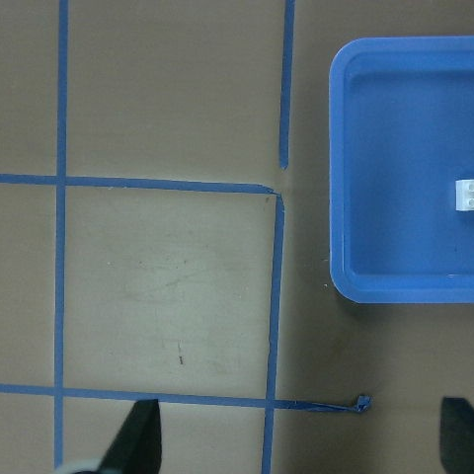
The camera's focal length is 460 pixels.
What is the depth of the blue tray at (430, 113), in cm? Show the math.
Actual size ≈ 26.2 cm
Edges: (455, 38), (455, 301)
Apparent size = 301 − 38 = 263 px
Depth = focal length × actual size ÷ apparent size = 460 × 26.2 ÷ 263 = 45.8 cm
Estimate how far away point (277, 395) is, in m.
0.515
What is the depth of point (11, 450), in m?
0.531
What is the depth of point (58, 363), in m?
0.520
